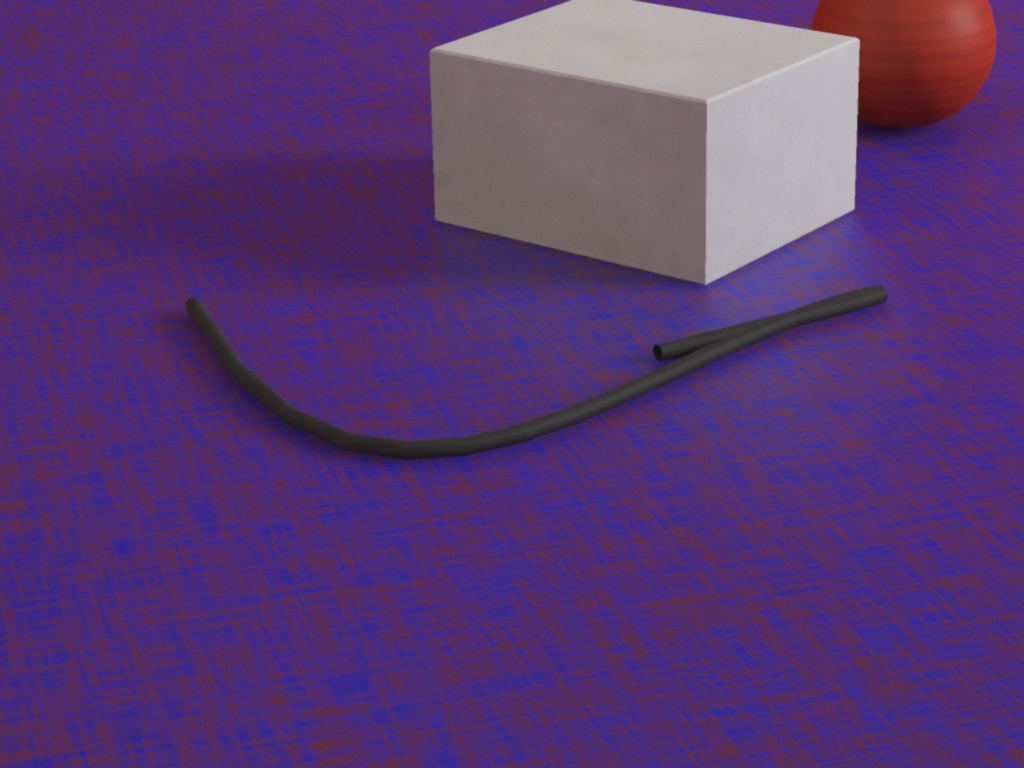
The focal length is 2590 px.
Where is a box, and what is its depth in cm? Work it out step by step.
Pixel: (645, 134)
Endpoints: (431, 103), (854, 174)
Span in pixels = sqrt((854 - 431)**2 + (174 - 103)**2) = 429 px
Real span ~ 12.9 cm
Depth = focal length * real span / span in pixels = 2590 * 12.9 / 429 = 77.9 cm
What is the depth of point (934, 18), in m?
0.836
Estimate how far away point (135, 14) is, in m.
1.034
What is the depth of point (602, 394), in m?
0.650
